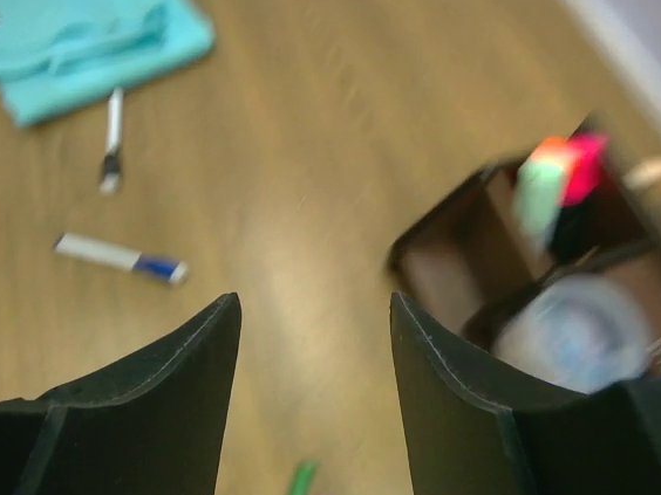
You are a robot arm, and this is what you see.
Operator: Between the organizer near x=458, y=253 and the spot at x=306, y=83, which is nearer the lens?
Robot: Pretty sure it's the organizer near x=458, y=253.
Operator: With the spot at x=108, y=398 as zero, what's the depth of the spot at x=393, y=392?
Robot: The spot at x=393, y=392 sits 0.280 m further back.
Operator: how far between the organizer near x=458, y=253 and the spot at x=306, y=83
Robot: 0.249 m or so.
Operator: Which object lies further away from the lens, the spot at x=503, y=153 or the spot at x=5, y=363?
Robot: Probably the spot at x=503, y=153.
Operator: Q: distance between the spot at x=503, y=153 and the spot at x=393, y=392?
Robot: 0.261 m
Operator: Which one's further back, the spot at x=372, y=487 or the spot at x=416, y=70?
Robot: the spot at x=416, y=70
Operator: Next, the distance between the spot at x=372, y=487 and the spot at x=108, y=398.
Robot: Estimated: 0.297 m.
